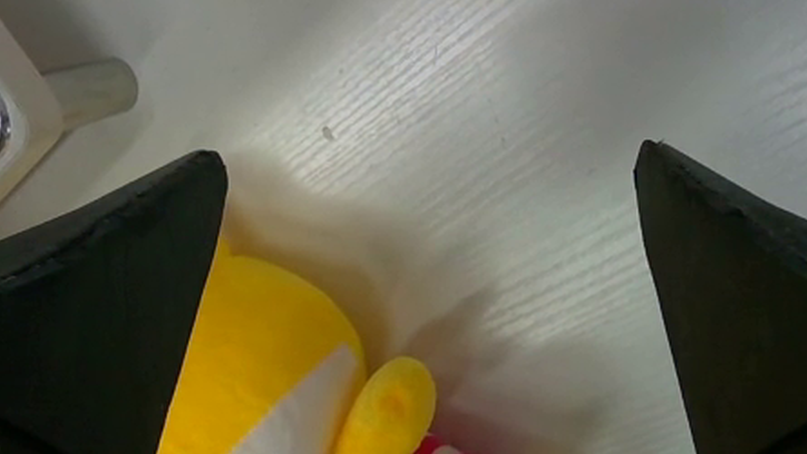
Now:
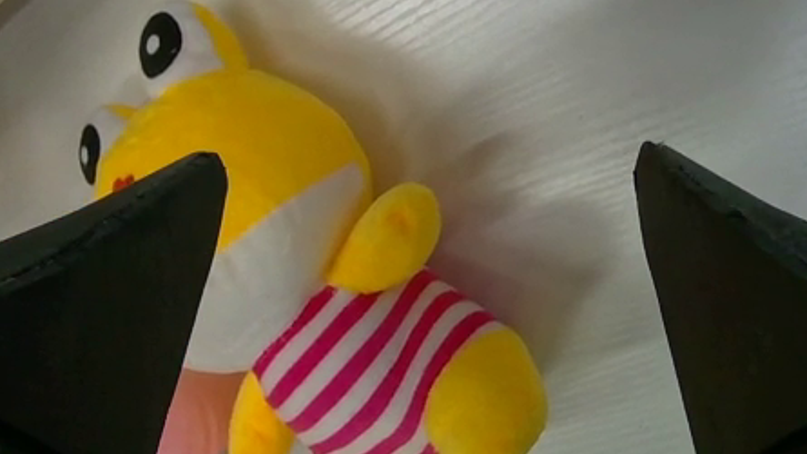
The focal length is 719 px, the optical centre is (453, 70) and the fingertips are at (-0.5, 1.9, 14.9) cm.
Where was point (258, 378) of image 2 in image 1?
out of view
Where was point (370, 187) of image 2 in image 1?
[363, 364]
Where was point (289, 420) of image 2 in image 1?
out of view
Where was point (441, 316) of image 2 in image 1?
out of view
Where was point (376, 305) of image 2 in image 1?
out of view
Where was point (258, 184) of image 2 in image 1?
[251, 385]
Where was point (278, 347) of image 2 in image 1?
out of view
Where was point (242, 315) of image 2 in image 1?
out of view
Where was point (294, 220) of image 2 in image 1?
[292, 415]
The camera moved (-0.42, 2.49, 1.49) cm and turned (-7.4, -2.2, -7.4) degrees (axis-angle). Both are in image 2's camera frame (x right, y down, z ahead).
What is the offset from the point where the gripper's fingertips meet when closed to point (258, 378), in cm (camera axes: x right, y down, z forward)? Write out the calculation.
Same point in image 1: out of view, so can't triangulate
Depth ≈ 25.2 cm
Right of the camera = (x - centre x) · depth / focal length = (258 - 453) · 25.2 / 719 = -6.8 cm
Down from the camera = (y - centre y) · depth / focal length = (378 - 70) · 25.2 / 719 = 10.8 cm
Offset = (right, down, depth) - fingertips = (-6.8, 10.8, 25.2) - (-0.5, 1.9, 14.9) = (-6.3, 8.9, 10.3) cm
Is that point where the fingertips would close? no
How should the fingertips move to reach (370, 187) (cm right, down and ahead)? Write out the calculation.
Same point in image 1: (363, 364)
Lens distortion: small
With the camera's turn undone = (363, 364) rotated by (7.4, 2.2, 7.4) degrees = (364, 248)
Parallax in y = 248 - 187 = 61 px
Pixels from centre = 248 - 70 = 178 px
Depth = (focal length · move down - pixels from centre · move ahead) / parallax = (719 · 2.49 - 178 · 1.49) / 61 = (1790.31 - 265.22) / 61 = 1525.09 / 61 = 25.0 cm
Right of the camera = (x - centre x) · depth / focal length = (370 - 453) · 25.0 / 719 = -2.9 cm
Down from the camera = (y - centre y) · depth / focal length = (187 - 70) · 25.0 / 719 = 4.1 cm
Offset = (right, down, depth) - fingertips = (-2.9, 4.1, 25.0) - (-0.5, 1.9, 14.9) = (-2.4, 2.2, 10.1) cm
Is that point where the fingertips would close? no
